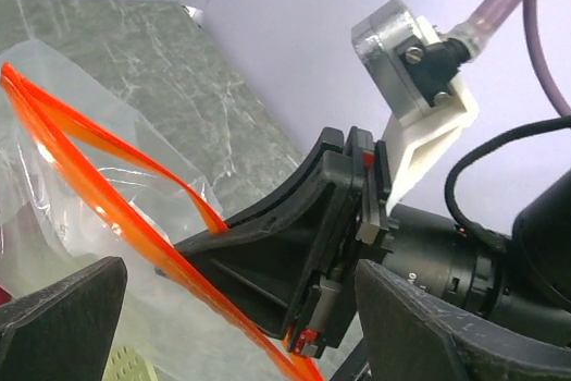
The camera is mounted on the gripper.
### what's the forward distance to the bag at column 45, row 193 from the fingertips along the gripper's pointing direction
[metres] Just the number.
0.040

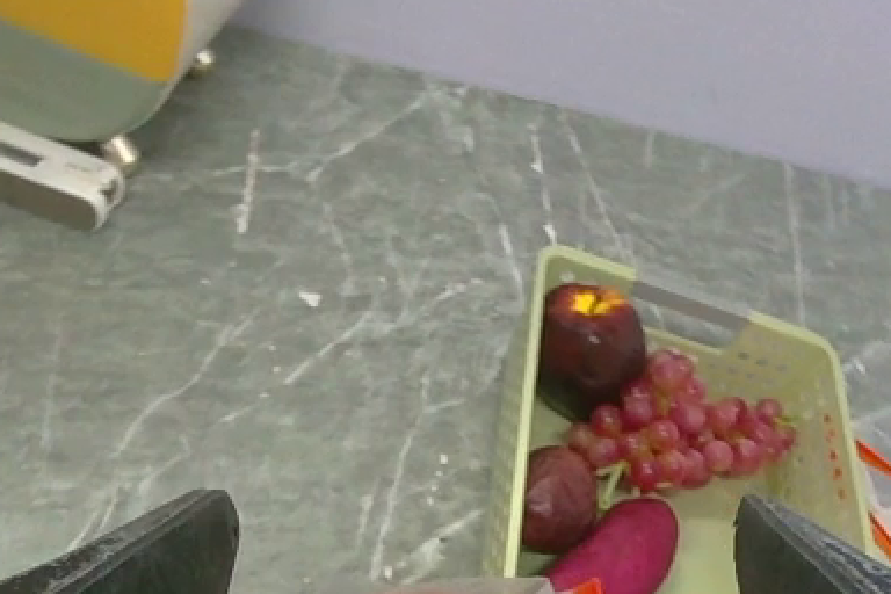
### what's the forward distance to the food at column 560, row 506 from the fingertips along the gripper's pointing direction
[metres] Just the number.
0.186

